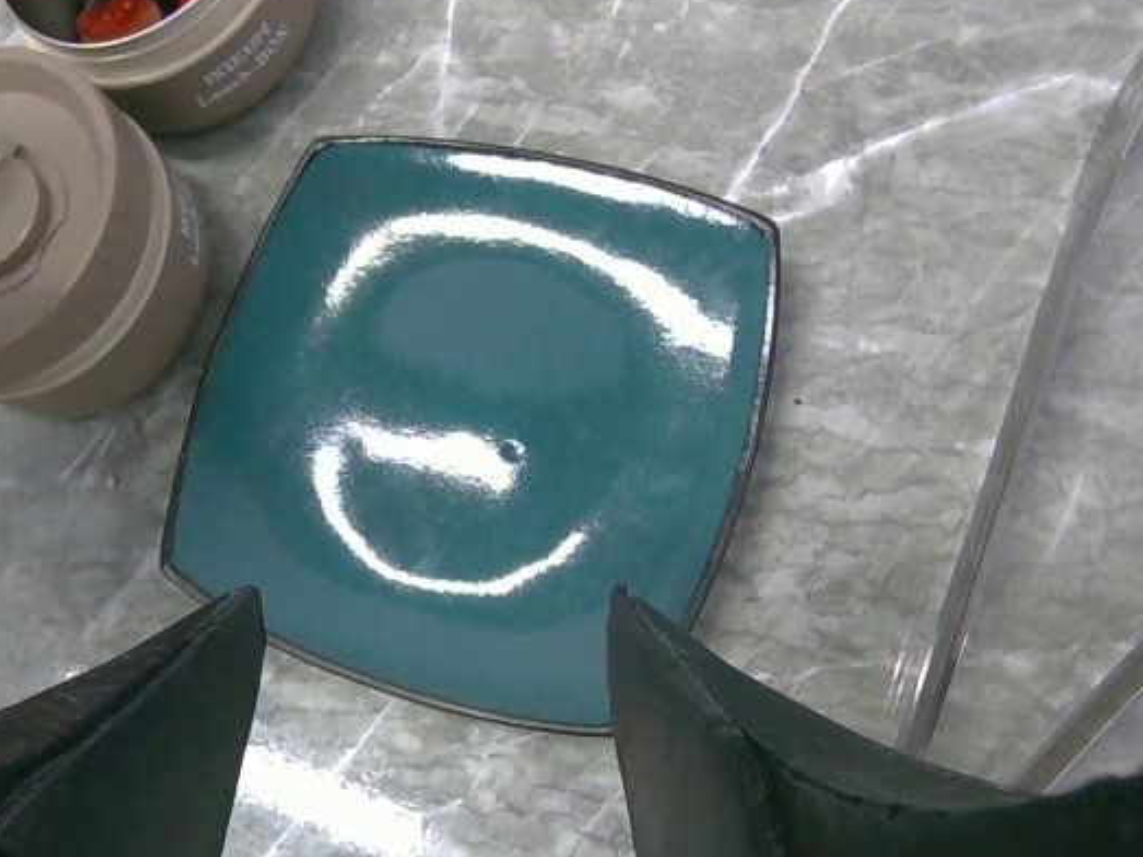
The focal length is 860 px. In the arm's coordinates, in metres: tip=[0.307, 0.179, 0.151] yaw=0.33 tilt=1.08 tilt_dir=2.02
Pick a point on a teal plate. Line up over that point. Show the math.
Teal plate: at (466, 403)
Spot straight below the gripper: (539, 639)
Offset right in the picture: about -0.024 m
Offset up in the picture: about 0.079 m
Picture right, in the arm's axes = (cos(yaw), sin(yaw)) = (cos(0.33), sin(0.33)) = (0.946, 0.324)
Picture up, in the arm's axes = (-sin(yaw), cos(yaw)) = (-0.324, 0.946)
Move = offset right * picture right + offset up * picture up = -0.024 * (0.946, 0.324) + 0.079 * (-0.324, 0.946) = (-0.048, 0.067) m
Target = tip + move = (0.307, 0.179) + (-0.048, 0.067) = (0.259, 0.246) m
Distance to move = sqrt((-0.048)^2 + 0.067^2) = 0.082 m
Lined up before the move (within 0.02 m)? 0.082 >= 0.02, so no
